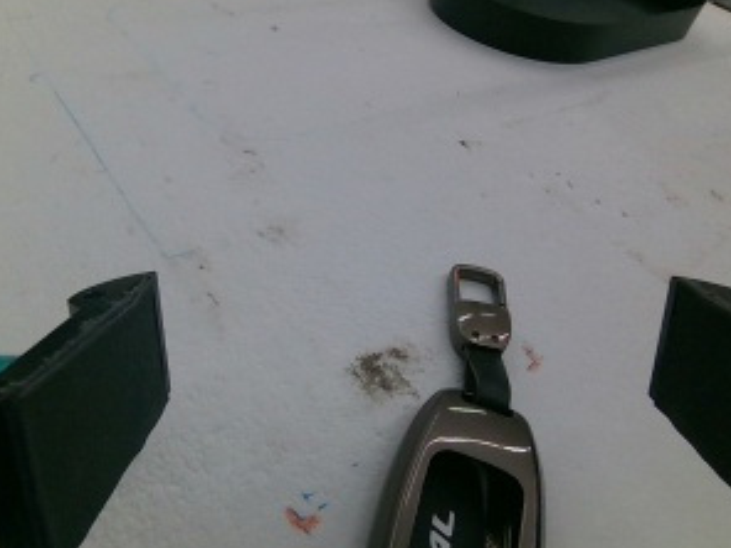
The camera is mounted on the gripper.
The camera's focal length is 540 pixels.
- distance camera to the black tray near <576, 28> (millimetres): 375
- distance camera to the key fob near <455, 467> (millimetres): 147
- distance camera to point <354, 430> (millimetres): 162
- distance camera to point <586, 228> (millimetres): 258
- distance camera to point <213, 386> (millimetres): 163
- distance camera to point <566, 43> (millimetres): 382
